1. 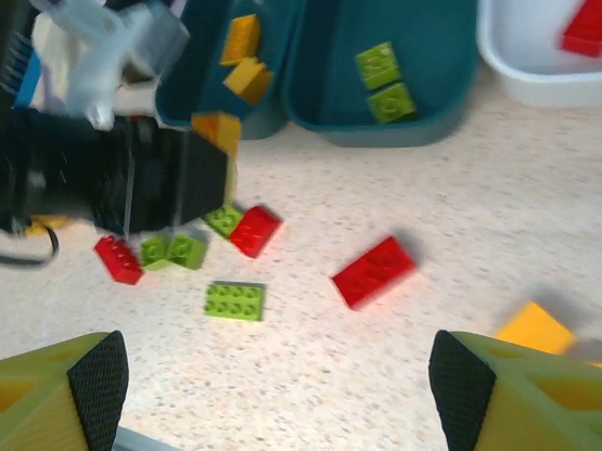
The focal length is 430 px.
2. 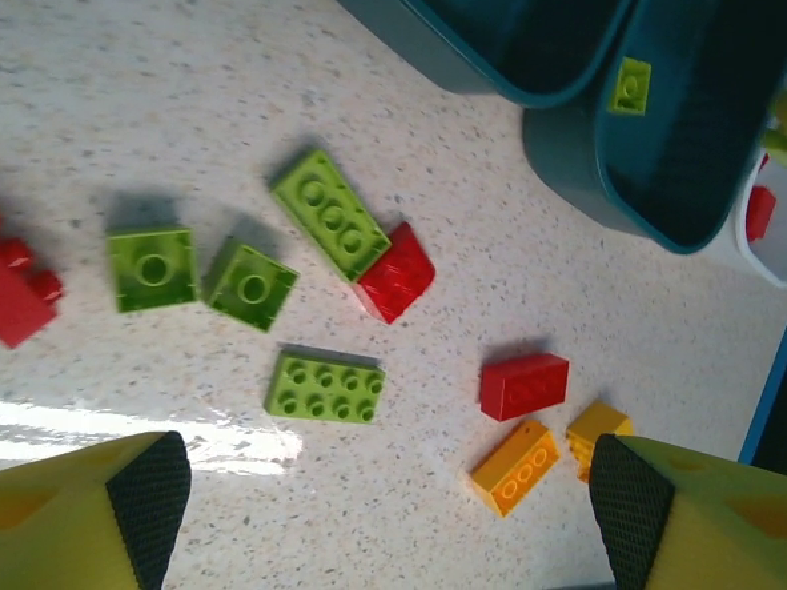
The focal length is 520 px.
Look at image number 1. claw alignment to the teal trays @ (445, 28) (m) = right 0.162 / up 0.037
